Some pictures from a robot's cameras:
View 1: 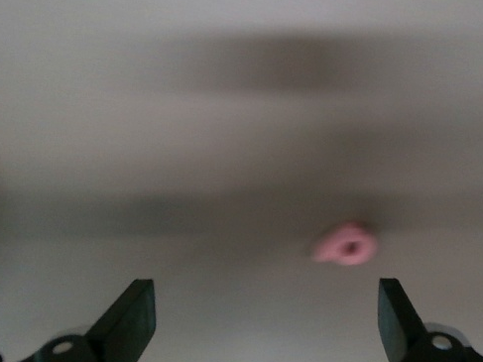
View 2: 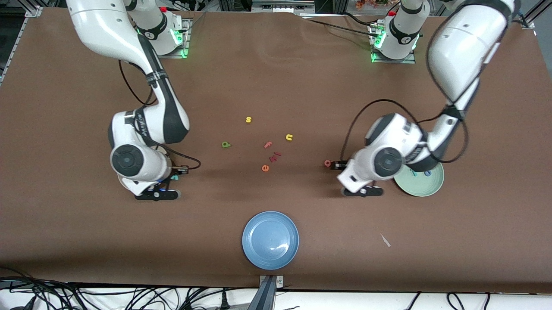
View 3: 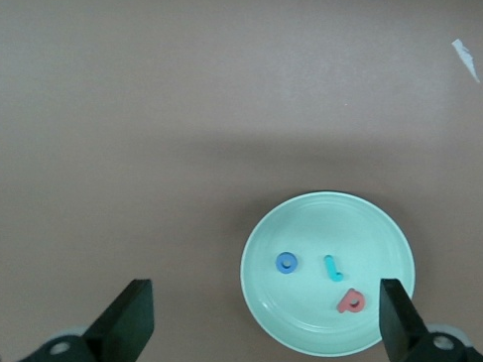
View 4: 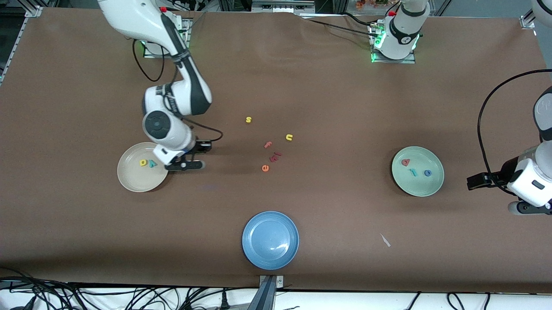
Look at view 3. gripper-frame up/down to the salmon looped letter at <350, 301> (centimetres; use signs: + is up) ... -15.5
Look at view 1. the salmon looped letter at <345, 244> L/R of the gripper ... right
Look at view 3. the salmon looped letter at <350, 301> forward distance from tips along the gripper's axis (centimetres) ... 28.3
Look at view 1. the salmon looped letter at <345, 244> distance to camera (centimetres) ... 24.2
